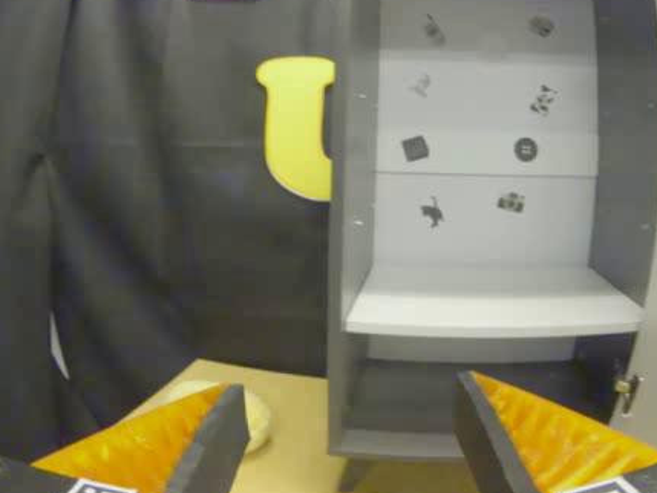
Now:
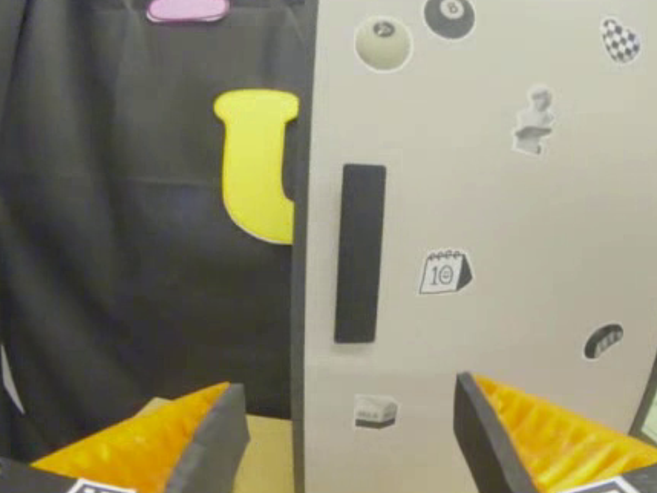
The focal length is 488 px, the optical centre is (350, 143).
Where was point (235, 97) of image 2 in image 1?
[275, 64]
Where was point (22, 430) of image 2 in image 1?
[66, 395]
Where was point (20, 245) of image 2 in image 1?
[72, 211]
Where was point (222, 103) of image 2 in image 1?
[264, 70]
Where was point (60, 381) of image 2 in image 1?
[106, 345]
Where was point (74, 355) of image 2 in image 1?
[121, 316]
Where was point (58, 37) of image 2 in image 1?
[107, 16]
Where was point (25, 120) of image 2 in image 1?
[76, 93]
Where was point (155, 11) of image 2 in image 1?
out of view
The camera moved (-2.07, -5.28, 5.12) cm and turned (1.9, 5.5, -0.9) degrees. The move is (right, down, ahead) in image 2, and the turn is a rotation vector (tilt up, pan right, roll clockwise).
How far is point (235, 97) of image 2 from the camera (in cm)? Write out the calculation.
Same point in image 1: (275, 64)
Lens distortion: too large to triangulate
Depth by eye ≈ 92.4 cm
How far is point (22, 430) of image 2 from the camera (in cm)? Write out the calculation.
Same point in image 1: (66, 395)
Lens distortion: too large to triangulate
Depth by eye ≈ 77.3 cm
